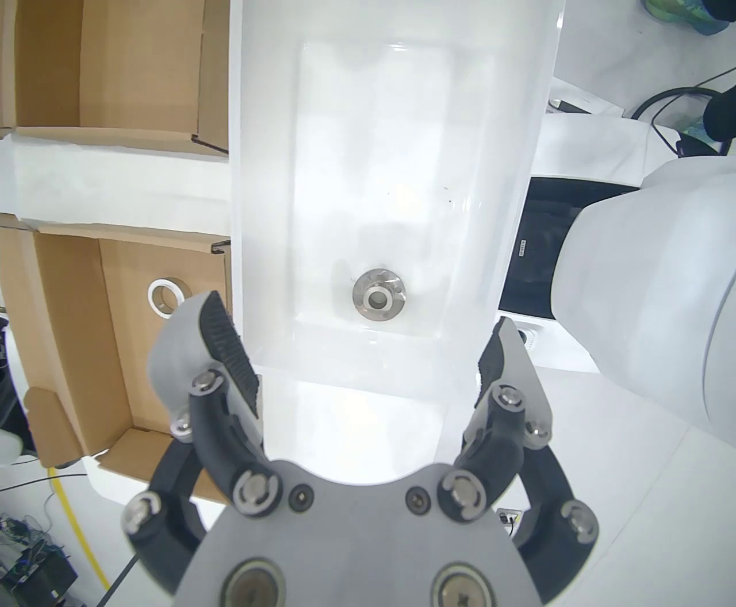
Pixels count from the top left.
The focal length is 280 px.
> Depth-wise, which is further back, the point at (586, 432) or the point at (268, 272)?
the point at (586, 432)
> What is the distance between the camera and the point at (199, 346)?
8.2 centimeters
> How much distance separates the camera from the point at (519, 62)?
21.7 centimeters
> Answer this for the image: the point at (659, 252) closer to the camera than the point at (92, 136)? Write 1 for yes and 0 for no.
1
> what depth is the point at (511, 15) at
20.7 centimeters
